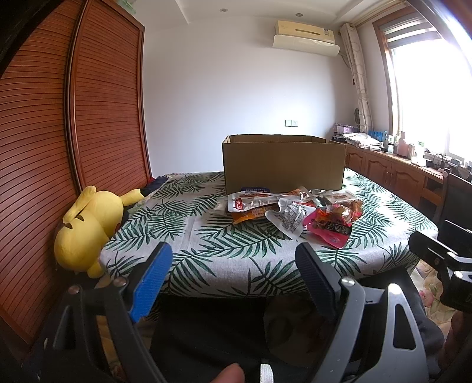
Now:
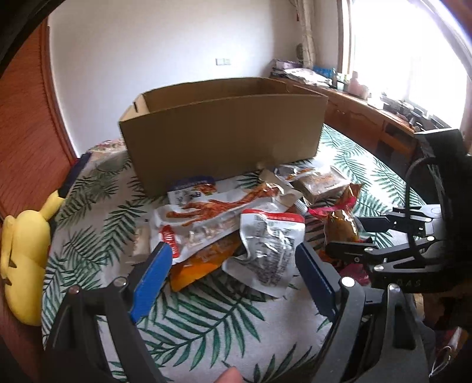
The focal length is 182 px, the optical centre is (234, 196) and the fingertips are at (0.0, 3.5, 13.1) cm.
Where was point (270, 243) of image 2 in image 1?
[292, 207]
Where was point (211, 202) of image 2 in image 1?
[266, 193]
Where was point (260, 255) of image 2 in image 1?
[286, 211]
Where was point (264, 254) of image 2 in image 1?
[288, 211]
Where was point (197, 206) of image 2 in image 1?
[258, 194]
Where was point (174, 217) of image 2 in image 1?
[243, 196]
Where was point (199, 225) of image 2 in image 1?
[257, 199]
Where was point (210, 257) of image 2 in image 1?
[259, 214]
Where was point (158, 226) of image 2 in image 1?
[233, 199]
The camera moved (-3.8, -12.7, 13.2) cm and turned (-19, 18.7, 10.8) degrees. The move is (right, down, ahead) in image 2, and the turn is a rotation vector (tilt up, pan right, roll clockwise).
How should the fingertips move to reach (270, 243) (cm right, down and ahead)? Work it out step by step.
In image 1: (292, 207)
Lens distortion: small
Without the rotation = (292, 207) rotated by (19, -18.7, -10.8) degrees = (227, 141)
Shift in y = 141 - 243 = -102 px
Pixels from centre = 141 - 196 = -55 px
Depth = (focal length × move down - pixels from centre × move ahead) / shift = (182 × (-12.7) - (-55) × 13.2) / (-102) = (-2311.4 - (-726)) / (-102) = -1585.4 / (-102) = 15.5 cm
Right of the camera ≈ 3.2 cm
Down from the camera ≈ 4.2 cm
Offset = (right, down, depth) - fingertips = (3.2, 4.2, 15.5) - (0.0, 3.5, 13.1) = (3.2, 0.7, 2.4) cm
Would the fingertips close on that exact spot? no
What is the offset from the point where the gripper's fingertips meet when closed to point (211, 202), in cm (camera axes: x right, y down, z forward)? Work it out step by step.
In image 1: (266, 193)
Lens distortion: small
Without the rotation = (266, 193) rotated by (19, -18.7, -10.8) degrees = (199, 129)
Shift in y = 129 - 202 = -73 px
Pixels from centre = 129 - 196 = -67 px
Depth = (focal length × move down - pixels from centre × move ahead) / shift = (182 × (-12.7) - (-67) × 13.2) / (-73) = (-2311.4 - (-884.4)) / (-73) = -1427 / (-73) = 19.5 cm
Right of the camera = (x - centre x) × depth / focal length = (211 - 234) × 19.5 / 182 = -2.5 cm
Down from the camera = (y - centre y) × depth / focal length = (202 - 196) × 19.5 / 182 = 0.6 cm
Offset = (right, down, depth) - fingertips = (-2.5, 0.6, 19.5) - (0.0, 3.5, 13.1) = (-2.5, -2.9, 6.4) cm
Would the fingertips close on that exact spot? no
